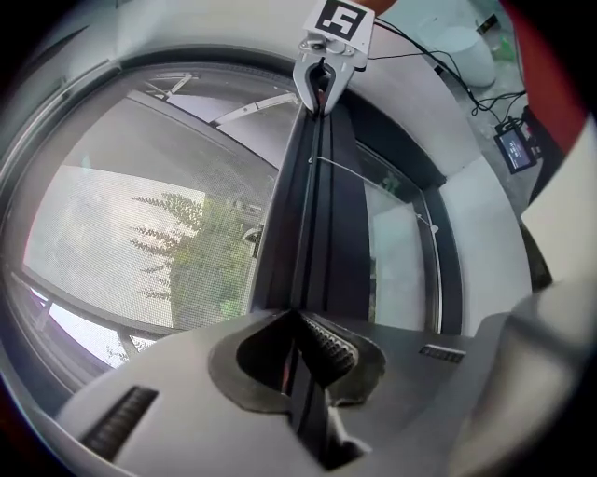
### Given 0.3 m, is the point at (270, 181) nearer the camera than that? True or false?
False

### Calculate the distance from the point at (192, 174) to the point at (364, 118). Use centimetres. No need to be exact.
59 cm

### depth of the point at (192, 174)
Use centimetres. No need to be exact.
37 cm

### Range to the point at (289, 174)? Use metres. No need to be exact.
0.14 m

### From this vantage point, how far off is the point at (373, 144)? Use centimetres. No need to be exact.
43 cm

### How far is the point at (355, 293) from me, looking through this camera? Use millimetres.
136 mm

